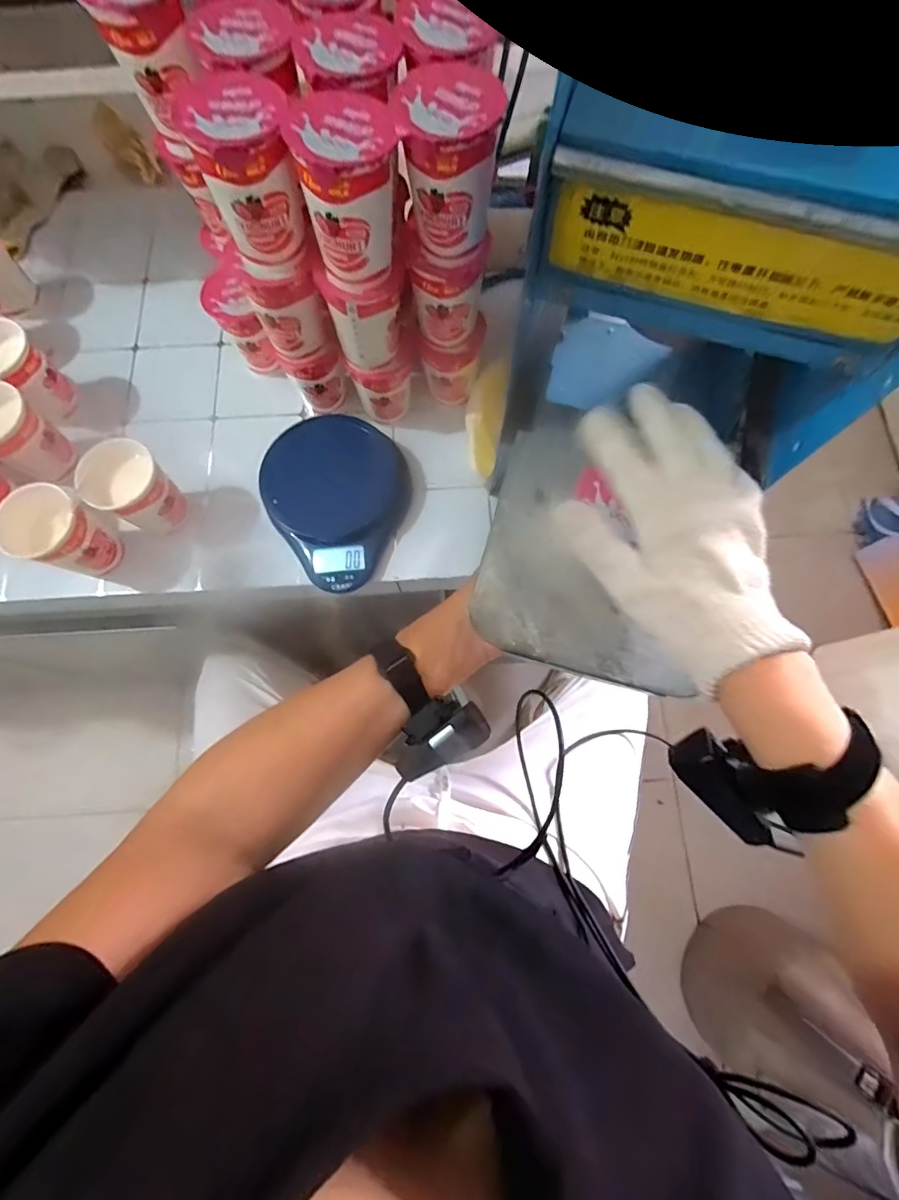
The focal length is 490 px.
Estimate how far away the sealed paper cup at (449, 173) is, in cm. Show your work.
Edge pixels: (466, 63), (434, 258)
Actual size ≈ 13.6 cm
Size in the image = √((466 - 434)² + (258 - 63)²) = 198 px
Depth = focal length · actual size / size in the image = 490 · 13.6 / 198 = 33.7 cm
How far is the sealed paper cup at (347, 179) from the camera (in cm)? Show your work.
Edge pixels: (317, 92), (376, 280)
Actual size ≈ 13.5 cm
Size in the image = √((376 - 317)² + (280 - 92)²) = 197 px
Depth = focal length · actual size / size in the image = 490 · 13.5 / 197 = 33.6 cm
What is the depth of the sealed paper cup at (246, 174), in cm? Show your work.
Edge pixels: (194, 76), (291, 274)
Actual size ≈ 15.3 cm
Size in the image = √((291 - 194)² + (274 - 76)²) = 220 px
Depth = focal length · actual size / size in the image = 490 · 15.3 / 220 = 34.1 cm
